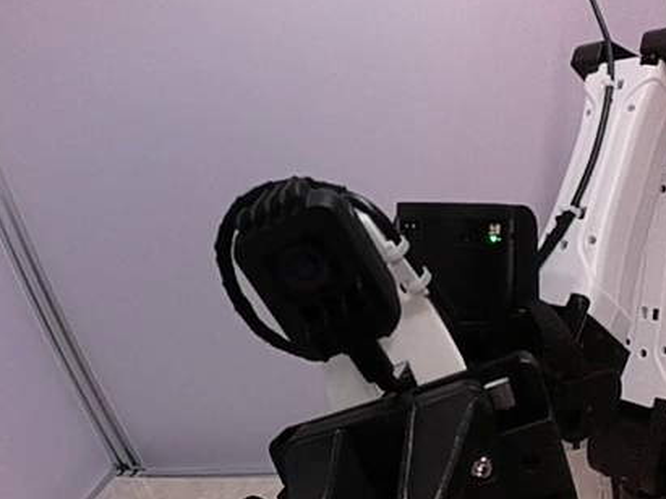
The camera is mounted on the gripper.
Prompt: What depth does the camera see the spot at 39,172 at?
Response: Roughly 745 mm

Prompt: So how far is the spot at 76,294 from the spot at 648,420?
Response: Roughly 757 mm

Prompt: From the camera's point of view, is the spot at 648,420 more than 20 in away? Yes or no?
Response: No

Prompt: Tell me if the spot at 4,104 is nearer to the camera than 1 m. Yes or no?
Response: Yes

